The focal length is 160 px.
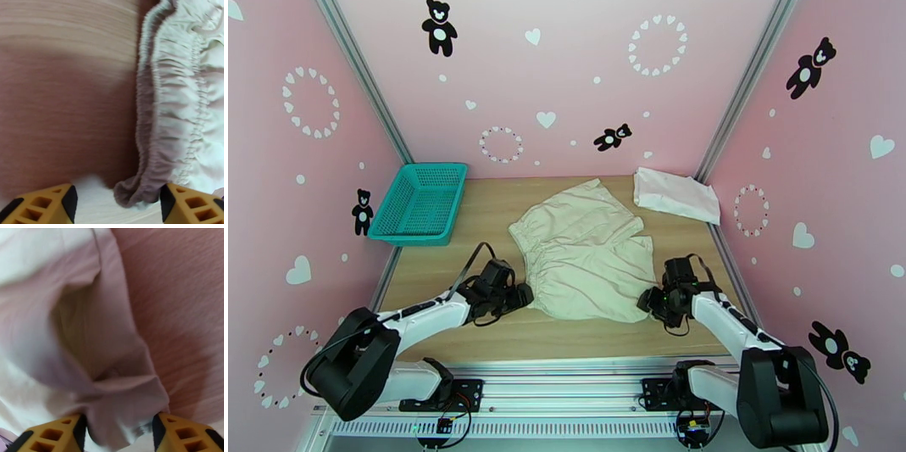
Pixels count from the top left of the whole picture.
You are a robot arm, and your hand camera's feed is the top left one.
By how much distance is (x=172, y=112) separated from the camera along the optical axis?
3.76 inches

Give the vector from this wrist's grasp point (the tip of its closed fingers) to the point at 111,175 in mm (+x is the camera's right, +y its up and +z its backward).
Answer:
(-5, 6, -12)

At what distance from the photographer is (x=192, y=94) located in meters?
0.100

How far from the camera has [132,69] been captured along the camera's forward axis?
95 millimetres

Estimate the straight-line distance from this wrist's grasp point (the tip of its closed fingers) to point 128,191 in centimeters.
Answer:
1.2

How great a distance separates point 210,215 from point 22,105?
4.35 inches

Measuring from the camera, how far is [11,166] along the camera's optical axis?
0.230 feet

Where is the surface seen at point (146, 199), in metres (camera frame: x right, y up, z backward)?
(0.022, -0.057, -0.087)

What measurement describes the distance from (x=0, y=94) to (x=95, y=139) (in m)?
0.062

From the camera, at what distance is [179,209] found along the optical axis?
58mm

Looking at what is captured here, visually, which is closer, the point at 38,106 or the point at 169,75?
the point at 38,106

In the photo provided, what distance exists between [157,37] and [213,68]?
7.0cm

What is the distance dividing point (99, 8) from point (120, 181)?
115 millimetres

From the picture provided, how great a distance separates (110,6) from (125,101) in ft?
0.207

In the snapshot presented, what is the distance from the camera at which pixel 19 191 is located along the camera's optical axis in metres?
0.073

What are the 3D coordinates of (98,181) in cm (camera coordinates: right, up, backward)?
(-1.0, -4.7, -9.7)

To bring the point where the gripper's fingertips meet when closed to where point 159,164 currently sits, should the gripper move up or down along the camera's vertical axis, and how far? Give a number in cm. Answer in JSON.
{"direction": "up", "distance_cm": 1.7}

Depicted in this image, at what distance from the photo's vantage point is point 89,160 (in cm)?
9.2

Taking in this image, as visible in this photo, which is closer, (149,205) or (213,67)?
(149,205)

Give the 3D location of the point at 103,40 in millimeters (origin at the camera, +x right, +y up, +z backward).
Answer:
(-5, 41, -83)

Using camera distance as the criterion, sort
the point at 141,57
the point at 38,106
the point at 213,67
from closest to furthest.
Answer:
the point at 38,106
the point at 141,57
the point at 213,67

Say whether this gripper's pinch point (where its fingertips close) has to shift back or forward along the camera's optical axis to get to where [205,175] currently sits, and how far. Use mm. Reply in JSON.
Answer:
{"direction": "forward", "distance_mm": 25}

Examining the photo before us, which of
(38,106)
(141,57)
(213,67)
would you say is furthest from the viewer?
(213,67)

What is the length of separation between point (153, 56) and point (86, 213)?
0.123 metres

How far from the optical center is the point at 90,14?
7.6 centimetres

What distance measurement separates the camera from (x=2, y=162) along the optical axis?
67 millimetres

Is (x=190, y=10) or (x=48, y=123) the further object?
(x=190, y=10)
